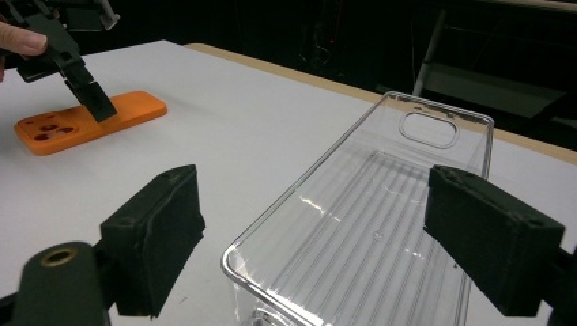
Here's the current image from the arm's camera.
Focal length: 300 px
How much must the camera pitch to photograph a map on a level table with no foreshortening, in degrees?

54

